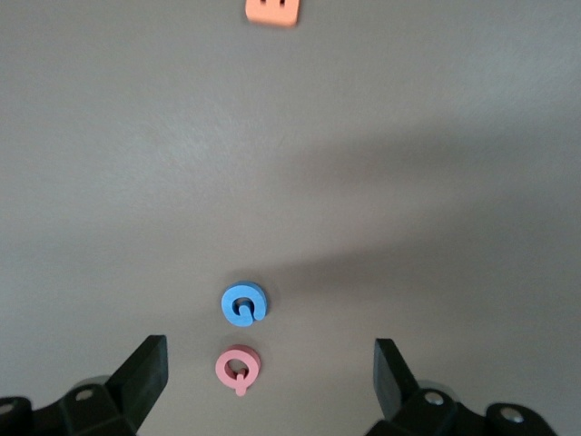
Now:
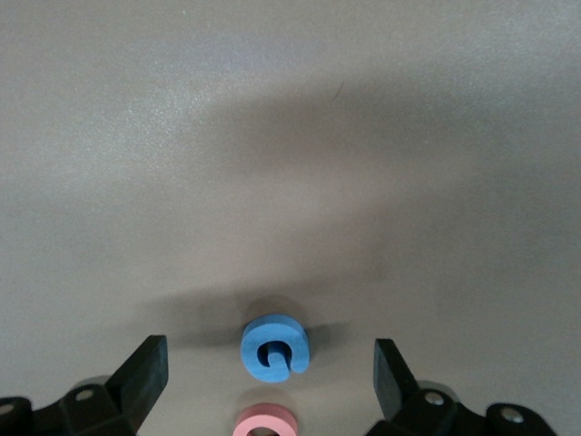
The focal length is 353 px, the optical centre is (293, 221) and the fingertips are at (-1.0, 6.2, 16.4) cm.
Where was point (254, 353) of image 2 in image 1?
[230, 305]
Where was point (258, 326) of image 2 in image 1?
[232, 287]
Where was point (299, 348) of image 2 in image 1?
[258, 303]
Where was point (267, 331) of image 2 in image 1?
[239, 290]
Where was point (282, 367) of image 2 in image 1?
[248, 316]
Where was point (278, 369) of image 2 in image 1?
[245, 317]
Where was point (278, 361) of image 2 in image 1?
[245, 311]
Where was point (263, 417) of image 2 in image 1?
[235, 351]
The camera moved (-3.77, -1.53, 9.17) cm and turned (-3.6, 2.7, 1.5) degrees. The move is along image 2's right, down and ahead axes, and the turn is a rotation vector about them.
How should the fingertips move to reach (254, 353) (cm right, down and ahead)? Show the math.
Match in image 1: (230, 305)
Lens distortion: small
Corrected for the turn = (230, 305) rotated by (3.6, -2.7, -1.5) degrees = (216, 284)
Shift in y = 284 − 353 = -69 px
Pixels from centre = 284 − 221 = 63 px
Depth = (focal length × move down − pixels from centre × move ahead) / shift = (353 × (-1.53) − 63 × 9.17) / (-69) = (-540.09 − 577.71) / (-69) = -1117.8 / (-69) = 16.2 cm
Right of the camera = (x − centre x) × depth / focal length = (254 − 293) × 16.2 / 353 = -1.8 cm
Down from the camera = (y − centre y) × depth / focal length = (353 − 221) × 16.2 / 353 = 6.1 cm
Offset = (right, down, depth) − fingertips = (-1.8, 6.1, 16.2) − (-1.0, 6.2, 16.4) = (-0.8, -0.1, -0.2) cm
Would closing now pinch that exact spot? yes
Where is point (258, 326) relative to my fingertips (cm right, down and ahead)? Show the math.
Match in image 1: (232, 287)
Lens distortion: small
Corrected for the turn = (232, 287) rotated by (3.6, -2.7, -1.5) degrees = (217, 267)
Shift in y = 267 − 326 = -59 px
Pixels from centre = 267 − 221 = 46 px
Depth = (focal length × move down − pixels from centre × move ahead) / shift = (353 × (-1.53) − 46 × 9.17) / (-59) = (-540.09 − 421.82) / (-59) = -961.91 / (-59) = 16.3 cm
Right of the camera = (x − centre x) × depth / focal length = (258 − 293) × 16.3 / 353 = -1.6 cm
Down from the camera = (y − centre y) × depth / focal length = (326 − 221) × 16.3 / 353 = 4.8 cm
Offset = (right, down, depth) − fingertips = (-1.6, 4.8, 16.3) − (-1.0, 6.2, 16.4) = (-0.6, -1.4, -0.1) cm
Would closing now pinch that exact spot? maybe
